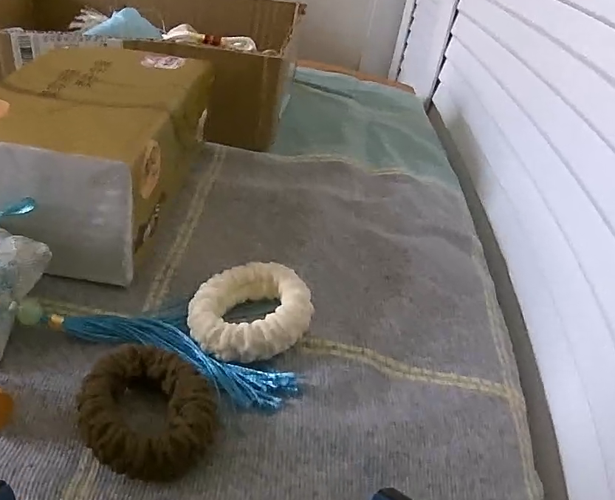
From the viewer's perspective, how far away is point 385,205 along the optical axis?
28.8 cm

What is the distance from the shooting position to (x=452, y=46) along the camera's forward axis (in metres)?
0.492

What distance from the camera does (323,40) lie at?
1.009 metres

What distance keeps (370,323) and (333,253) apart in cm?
4.2

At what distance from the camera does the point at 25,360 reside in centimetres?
17.1

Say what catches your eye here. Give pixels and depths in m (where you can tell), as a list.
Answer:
- tan taped box (80, 105): 0.206 m
- blue tassel (203, 362): 0.181 m
- open cardboard box (258, 77): 0.300 m
- white scrunchie (251, 315)
- grey blanket (325, 447): 0.165 m
- brown scrunchie (147, 413): 0.156 m

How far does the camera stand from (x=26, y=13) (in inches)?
15.49

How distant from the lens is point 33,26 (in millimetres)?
406

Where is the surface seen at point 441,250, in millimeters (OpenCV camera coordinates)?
(67, -2, 270)

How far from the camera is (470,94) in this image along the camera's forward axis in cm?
41.9

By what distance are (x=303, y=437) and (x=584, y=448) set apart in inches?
4.51

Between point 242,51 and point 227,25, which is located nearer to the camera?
point 242,51

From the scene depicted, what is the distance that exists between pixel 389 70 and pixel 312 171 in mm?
776

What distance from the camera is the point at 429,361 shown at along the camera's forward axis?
0.687 feet

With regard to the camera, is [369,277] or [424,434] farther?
[369,277]

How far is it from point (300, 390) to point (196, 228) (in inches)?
3.97

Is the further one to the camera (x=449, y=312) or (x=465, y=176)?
(x=465, y=176)

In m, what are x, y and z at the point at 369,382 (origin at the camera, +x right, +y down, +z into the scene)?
(0.023, 0.046, 0.192)
